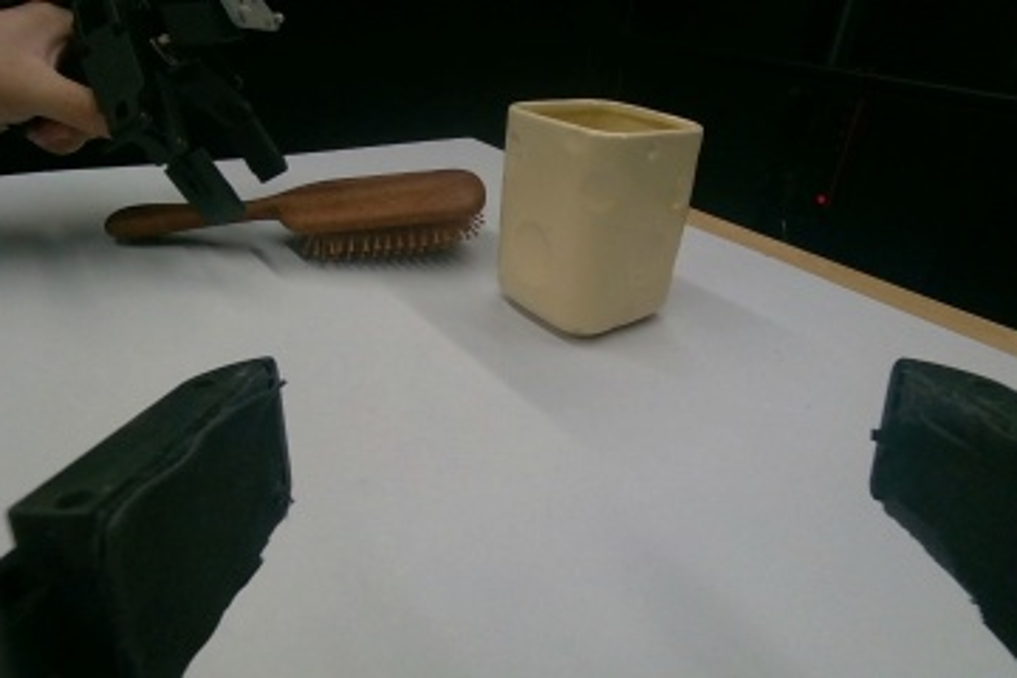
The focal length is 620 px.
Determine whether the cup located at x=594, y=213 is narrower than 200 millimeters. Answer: yes
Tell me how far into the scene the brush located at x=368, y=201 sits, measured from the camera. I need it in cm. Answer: about 38.4 centimeters
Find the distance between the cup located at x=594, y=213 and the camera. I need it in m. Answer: about 0.292 meters
